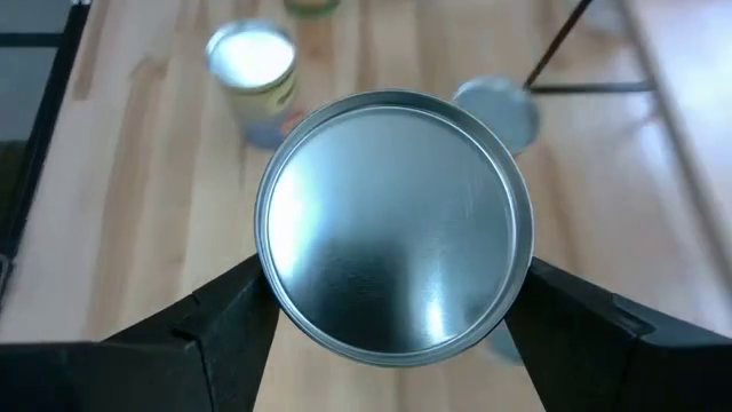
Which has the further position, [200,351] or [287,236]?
[287,236]

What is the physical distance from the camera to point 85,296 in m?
0.31

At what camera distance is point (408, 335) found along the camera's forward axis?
0.08 meters

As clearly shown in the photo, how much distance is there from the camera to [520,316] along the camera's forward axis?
3.66 inches

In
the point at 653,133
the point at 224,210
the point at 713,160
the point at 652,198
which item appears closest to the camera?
the point at 713,160

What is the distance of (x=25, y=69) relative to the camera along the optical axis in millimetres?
383

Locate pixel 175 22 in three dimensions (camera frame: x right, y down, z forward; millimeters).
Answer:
(-210, -204, 413)

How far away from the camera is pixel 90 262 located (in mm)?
317

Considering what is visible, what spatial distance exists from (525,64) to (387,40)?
0.515 ft

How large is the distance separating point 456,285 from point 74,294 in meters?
0.35

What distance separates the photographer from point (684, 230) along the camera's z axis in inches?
13.95

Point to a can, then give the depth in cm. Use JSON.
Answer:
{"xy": [394, 229], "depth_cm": 8.9}

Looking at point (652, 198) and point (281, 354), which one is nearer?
point (281, 354)

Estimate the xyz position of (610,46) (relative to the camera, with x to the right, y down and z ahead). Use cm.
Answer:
(28.6, -18.5, 43.1)

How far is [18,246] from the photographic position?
1.046 ft

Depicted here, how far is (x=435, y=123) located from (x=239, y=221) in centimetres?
27.7

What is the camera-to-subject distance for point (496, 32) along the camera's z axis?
0.43 meters

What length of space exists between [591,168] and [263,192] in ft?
1.25
